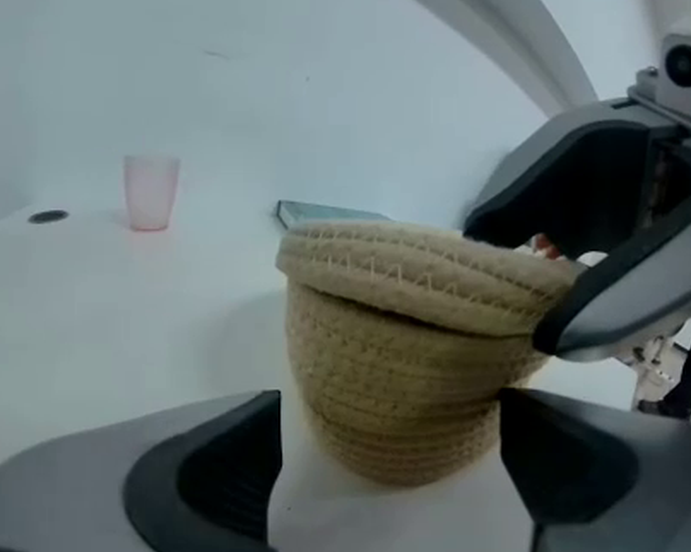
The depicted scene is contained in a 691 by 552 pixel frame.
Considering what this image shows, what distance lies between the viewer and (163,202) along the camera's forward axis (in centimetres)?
32.9

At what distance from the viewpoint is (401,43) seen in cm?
45.0

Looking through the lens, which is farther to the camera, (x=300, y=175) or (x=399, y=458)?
(x=300, y=175)

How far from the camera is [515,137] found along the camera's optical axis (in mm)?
712

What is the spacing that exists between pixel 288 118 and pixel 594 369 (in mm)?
638

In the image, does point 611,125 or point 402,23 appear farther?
point 402,23

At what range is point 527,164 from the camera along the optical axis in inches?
3.73

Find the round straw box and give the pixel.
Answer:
(392, 395)

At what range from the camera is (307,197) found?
0.552 m

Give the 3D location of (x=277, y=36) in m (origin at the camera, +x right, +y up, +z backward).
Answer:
(-0.147, 0.441, -0.375)

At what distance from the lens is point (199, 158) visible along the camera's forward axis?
43.4 centimetres

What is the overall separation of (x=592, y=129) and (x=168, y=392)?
10.45 inches

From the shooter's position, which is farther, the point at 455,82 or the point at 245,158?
the point at 455,82

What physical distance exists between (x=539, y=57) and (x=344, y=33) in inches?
29.64

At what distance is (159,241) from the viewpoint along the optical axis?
1.019 ft

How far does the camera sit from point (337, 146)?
525 millimetres

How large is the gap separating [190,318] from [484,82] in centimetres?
88.2

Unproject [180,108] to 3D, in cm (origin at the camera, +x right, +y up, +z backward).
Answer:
(-30.4, 28.6, -38.0)
